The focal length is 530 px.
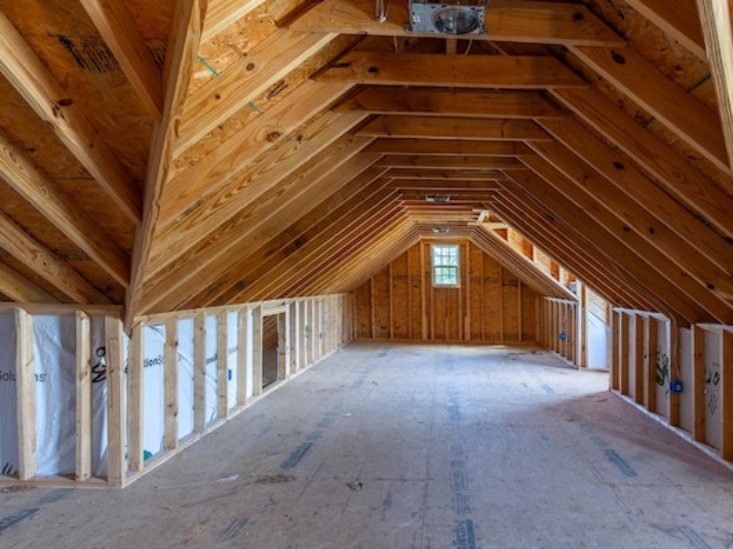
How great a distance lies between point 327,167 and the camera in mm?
4220

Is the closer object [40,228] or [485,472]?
[40,228]

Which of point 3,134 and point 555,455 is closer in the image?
point 3,134

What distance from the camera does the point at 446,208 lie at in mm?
7678

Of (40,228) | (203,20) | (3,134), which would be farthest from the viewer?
(40,228)

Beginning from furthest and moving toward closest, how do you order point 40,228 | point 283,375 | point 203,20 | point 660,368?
point 283,375, point 660,368, point 40,228, point 203,20

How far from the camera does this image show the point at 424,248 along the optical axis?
13848mm

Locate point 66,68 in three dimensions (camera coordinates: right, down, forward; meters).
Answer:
(-1.19, -0.82, 2.16)

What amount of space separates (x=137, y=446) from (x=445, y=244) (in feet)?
35.5

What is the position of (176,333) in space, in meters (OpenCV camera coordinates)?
(-1.59, 0.49, 4.50)

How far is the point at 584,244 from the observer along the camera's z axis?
17.6 ft

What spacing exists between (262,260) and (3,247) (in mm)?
2198

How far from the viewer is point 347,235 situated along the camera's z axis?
6.78 metres

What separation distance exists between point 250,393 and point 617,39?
214 inches

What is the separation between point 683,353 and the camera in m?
5.06

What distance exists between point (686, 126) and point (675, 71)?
0.25 metres

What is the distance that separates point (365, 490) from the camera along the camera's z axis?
143 inches

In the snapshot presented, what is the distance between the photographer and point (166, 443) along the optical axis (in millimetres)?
4430

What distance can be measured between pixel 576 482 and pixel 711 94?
2.70 metres

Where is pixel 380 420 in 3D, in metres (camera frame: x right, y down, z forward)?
(0.15, 1.53, 5.57)

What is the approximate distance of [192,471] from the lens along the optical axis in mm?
4051

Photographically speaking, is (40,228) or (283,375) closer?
(40,228)

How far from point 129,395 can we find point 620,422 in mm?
4648
